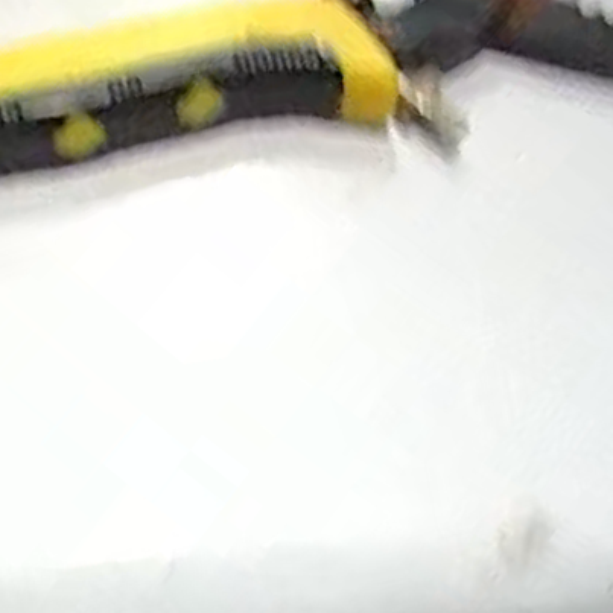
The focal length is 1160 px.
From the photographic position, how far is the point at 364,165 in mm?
177

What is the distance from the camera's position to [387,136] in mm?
178

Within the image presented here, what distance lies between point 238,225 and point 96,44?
0.113 ft

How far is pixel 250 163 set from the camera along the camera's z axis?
17.6 centimetres

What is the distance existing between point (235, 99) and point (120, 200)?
0.075 ft

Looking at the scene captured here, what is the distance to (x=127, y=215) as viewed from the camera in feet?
0.561

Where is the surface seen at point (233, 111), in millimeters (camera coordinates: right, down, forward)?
(-11, -29, 173)

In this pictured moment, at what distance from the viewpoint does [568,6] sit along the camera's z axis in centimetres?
19.2

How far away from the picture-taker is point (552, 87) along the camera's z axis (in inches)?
7.30

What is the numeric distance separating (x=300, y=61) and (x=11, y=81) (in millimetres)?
43

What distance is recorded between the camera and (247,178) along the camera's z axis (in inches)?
6.89

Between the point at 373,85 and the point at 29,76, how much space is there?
52 millimetres

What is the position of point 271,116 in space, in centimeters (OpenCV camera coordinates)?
(-0.5, -2.9, 17.6)

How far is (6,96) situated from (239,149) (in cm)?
3.6

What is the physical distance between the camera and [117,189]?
0.171 meters

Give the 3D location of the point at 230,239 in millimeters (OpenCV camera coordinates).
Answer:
(-11, -10, 172)

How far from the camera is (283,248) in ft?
0.566

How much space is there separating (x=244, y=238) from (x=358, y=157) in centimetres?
2.2
